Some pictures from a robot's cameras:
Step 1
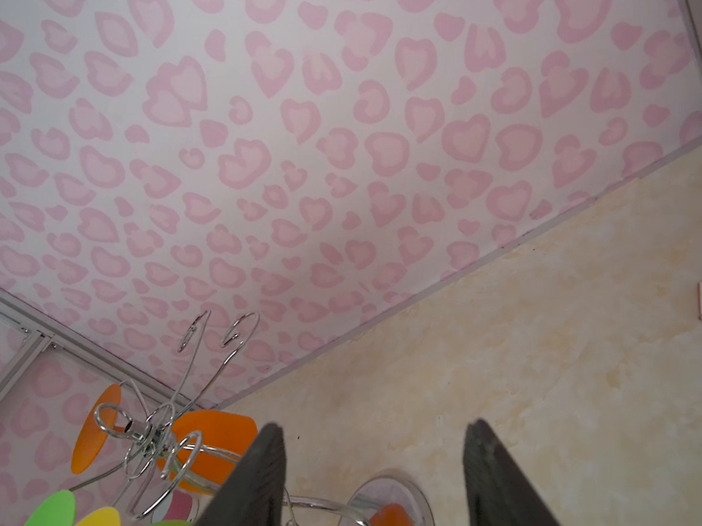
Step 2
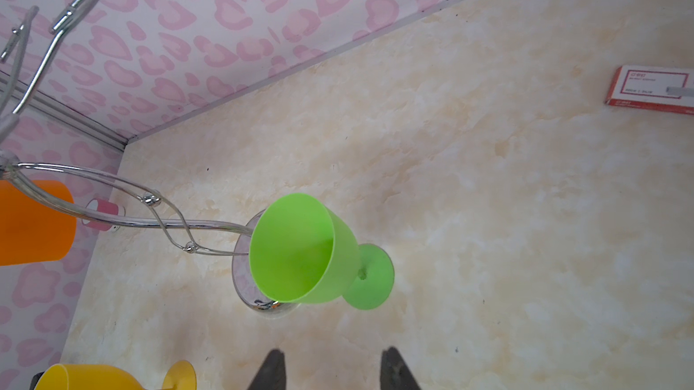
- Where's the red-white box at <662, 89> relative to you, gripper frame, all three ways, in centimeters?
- Right by 32.3 cm, up by 4.5 cm and forward by 23.4 cm
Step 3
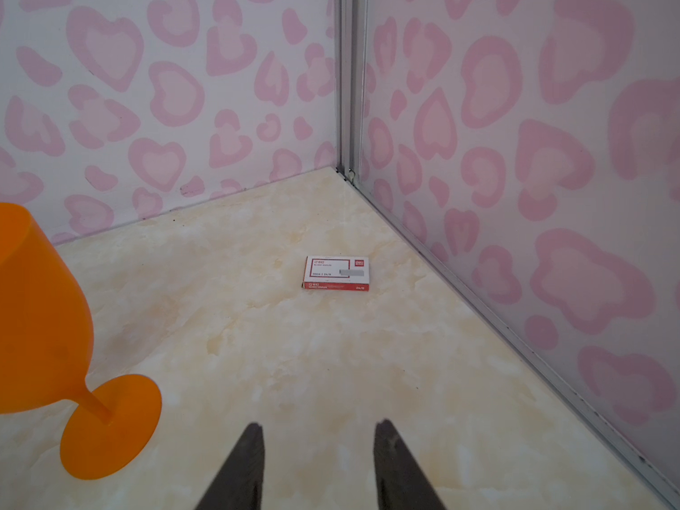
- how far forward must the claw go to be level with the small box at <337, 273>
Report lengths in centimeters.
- 22.3 cm
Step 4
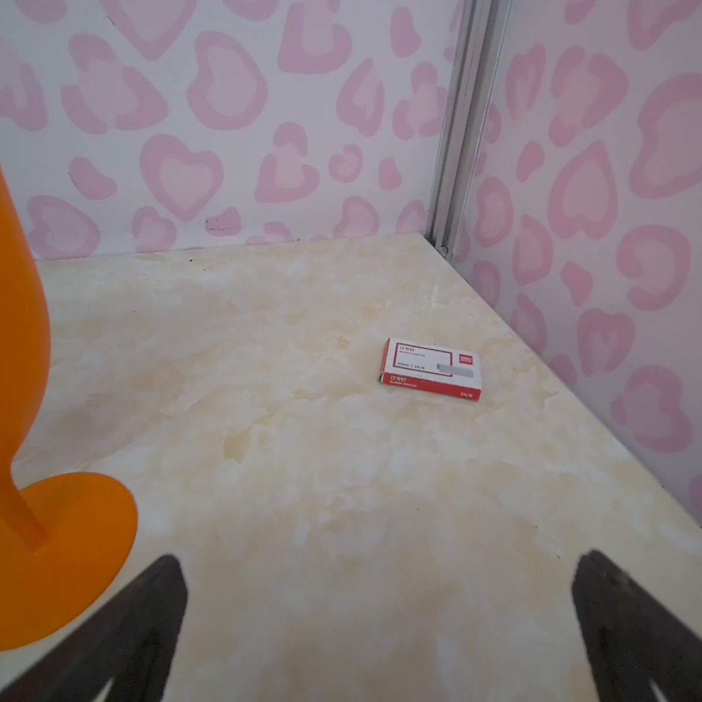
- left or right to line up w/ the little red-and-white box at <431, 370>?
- Right
